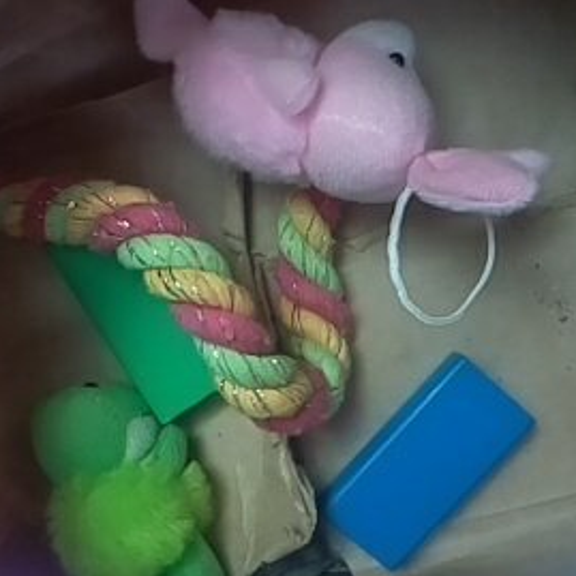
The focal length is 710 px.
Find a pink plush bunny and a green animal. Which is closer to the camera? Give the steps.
Pink plush bunny: at (332, 116), depth ≈ 15.6 cm
Green animal: at (129, 510), depth ≈ 19.1 cm
Compare the depths: 15.6 < 19.1
Answer: pink plush bunny
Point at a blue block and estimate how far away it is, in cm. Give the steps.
Pixel: (461, 425)
Opposite edges: (352, 539), (496, 386)
Size in the image = √((496 − 352)² + (539 − 386)²) = 210 px
Actual size ≈ 6.2 cm
Distance = focal length × actual size ÷ size in the image = 710 × 6.2 ÷ 210 = 21.0 cm
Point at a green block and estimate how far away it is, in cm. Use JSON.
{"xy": [157, 352], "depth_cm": 20.6}
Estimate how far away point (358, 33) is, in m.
0.164
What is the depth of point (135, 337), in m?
0.206
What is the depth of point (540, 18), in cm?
19.5
